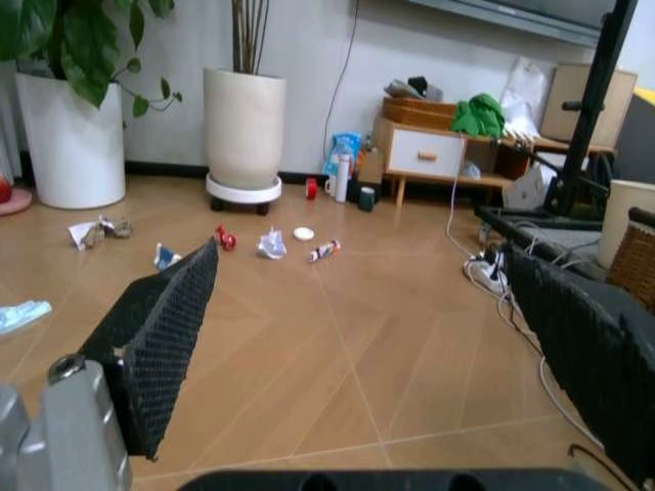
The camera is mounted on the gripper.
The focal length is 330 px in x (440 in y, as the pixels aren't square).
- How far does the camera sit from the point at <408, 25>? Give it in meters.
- 2.069 meters
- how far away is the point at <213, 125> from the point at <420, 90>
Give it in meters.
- 1.201 meters
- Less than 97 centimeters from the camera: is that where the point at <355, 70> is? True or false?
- false
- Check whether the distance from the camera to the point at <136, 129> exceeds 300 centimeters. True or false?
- false
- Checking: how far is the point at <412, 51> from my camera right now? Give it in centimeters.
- 212.2 centimeters
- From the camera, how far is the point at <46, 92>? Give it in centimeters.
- 128.5 centimeters
